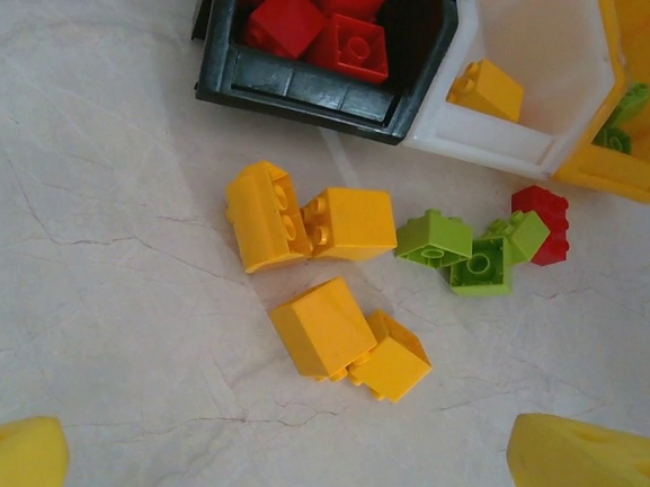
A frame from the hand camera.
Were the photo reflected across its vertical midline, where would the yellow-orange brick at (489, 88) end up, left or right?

Left.

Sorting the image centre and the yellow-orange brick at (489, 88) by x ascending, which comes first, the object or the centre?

The centre.

